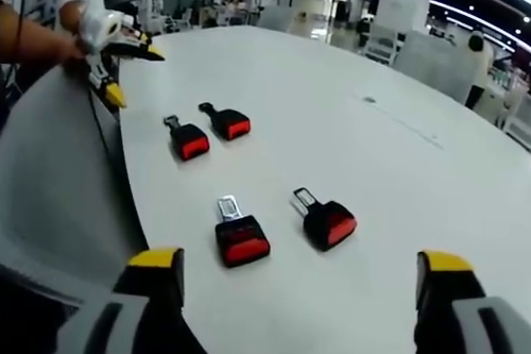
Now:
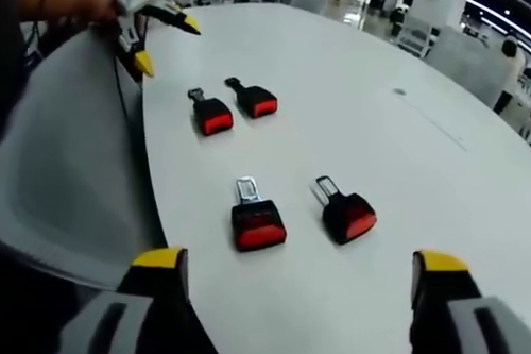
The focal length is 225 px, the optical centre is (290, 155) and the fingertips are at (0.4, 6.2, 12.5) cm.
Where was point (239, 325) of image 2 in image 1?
[235, 338]
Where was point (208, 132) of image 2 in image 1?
[186, 157]
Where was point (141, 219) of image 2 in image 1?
[127, 246]
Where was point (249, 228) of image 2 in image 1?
[233, 243]
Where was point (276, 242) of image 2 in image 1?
[261, 255]
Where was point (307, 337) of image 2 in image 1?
[303, 343]
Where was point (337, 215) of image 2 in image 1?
[317, 223]
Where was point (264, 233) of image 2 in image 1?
[249, 246]
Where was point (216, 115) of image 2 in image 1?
[192, 140]
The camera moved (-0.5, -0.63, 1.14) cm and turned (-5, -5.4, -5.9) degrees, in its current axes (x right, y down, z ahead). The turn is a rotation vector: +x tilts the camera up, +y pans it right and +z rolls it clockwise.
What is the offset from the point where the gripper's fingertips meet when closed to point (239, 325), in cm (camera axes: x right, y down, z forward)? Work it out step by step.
Match in image 1: (235, 338)
Lens distortion: too large to triangulate
Depth ≈ 15.3 cm
Right of the camera ≈ -4.5 cm
Down from the camera ≈ 15.1 cm
Offset = (right, down, depth) - fingertips = (-4.5, 15.1, 15.3) - (0.4, 6.2, 12.5) = (-4.9, 8.9, 2.8) cm
Between the fingers? no
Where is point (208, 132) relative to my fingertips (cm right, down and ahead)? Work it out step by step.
Match in image 1: (186, 157)
Lens distortion: small
With the camera's turn undone = (186, 157) rotated by (5, 5.4, 5.9) degrees = (212, 128)
Parallax in x = 212 - 208 = 4 px, too small to triangulate
Depth ≈ 30.9 cm
Right of the camera ≈ -11.8 cm
Down from the camera ≈ -3.3 cm
Offset = (right, down, depth) - fingertips = (-11.8, -3.3, 30.9) - (0.4, 6.2, 12.5) = (-12.2, -9.5, 18.4) cm
Between the fingers? no
